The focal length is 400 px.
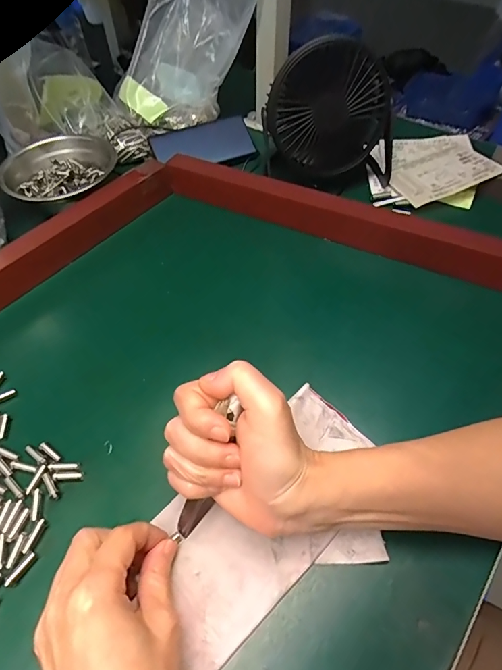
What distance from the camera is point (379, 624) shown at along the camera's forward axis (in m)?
0.23

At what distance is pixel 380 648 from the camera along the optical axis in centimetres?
22.2

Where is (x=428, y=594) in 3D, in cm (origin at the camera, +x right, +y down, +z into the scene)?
(10.3, 15.1, 23.3)

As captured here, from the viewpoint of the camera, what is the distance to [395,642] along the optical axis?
222mm

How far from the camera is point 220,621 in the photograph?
231 mm

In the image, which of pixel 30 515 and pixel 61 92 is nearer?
pixel 30 515

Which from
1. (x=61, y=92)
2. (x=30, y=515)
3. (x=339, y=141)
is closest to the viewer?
(x=30, y=515)

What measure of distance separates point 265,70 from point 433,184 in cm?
25.1

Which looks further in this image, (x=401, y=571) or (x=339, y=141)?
(x=339, y=141)

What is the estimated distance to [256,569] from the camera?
0.24 metres

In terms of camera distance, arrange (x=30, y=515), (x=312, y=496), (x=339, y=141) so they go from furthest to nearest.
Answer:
(x=339, y=141)
(x=30, y=515)
(x=312, y=496)

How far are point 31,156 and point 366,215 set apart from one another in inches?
14.87

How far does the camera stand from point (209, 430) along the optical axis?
0.22m

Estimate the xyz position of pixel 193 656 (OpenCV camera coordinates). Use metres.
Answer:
(-0.032, 0.178, 0.222)

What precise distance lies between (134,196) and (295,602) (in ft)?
1.31

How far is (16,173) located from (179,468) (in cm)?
40.3

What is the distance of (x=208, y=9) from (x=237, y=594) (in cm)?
60.1

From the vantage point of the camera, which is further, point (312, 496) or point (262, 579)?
point (262, 579)

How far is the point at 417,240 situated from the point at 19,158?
43.3 cm

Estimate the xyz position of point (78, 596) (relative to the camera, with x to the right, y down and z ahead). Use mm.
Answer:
(-81, 123, 187)

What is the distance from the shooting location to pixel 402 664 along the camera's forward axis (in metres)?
0.22

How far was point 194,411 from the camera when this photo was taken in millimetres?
218

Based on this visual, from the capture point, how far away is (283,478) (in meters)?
0.20
